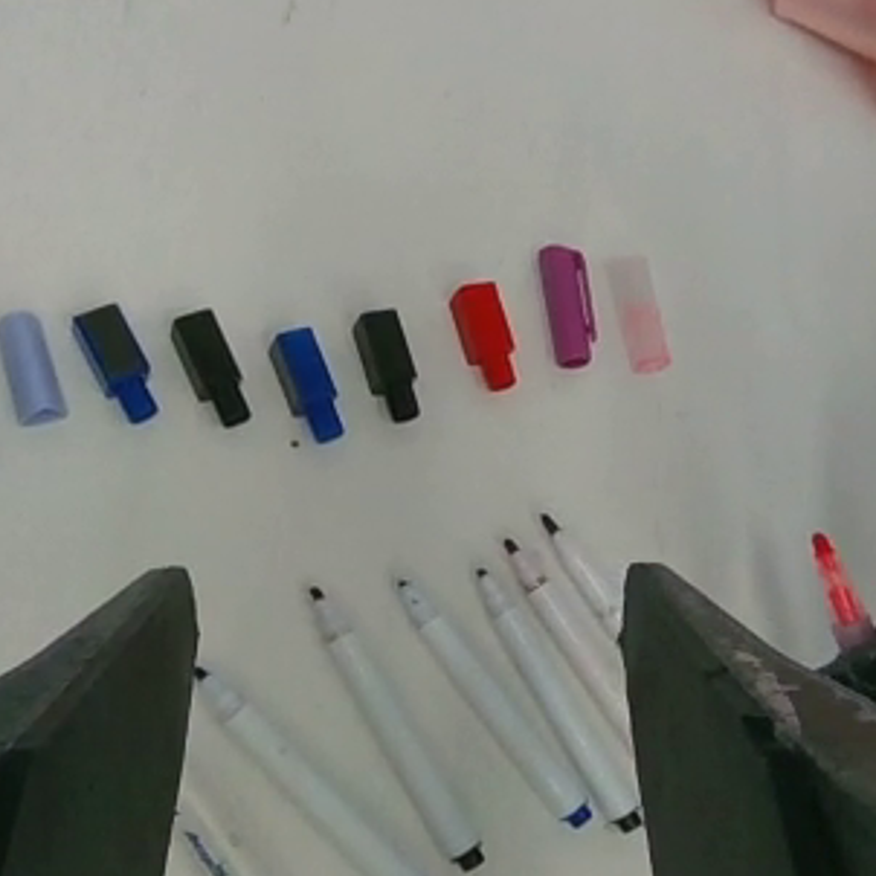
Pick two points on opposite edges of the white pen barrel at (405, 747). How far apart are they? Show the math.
True size ≈ 7.1 cm
Edges: (341, 636), (474, 867)
Size in the image = sqrt((474 - 341)^2 + (867 - 636)^2) = 267 px
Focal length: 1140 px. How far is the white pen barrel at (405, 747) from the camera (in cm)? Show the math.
Distance from the camera = focal length * true size / size in the image = 1140 * 7.1 / 267 = 30.3 cm
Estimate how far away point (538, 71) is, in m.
0.41
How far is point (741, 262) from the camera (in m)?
0.41
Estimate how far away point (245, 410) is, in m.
0.32
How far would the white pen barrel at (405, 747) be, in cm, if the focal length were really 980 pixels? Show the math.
Distance from the camera = focal length * true size / size in the image = 980 * 7.1 / 267 = 26.1 cm
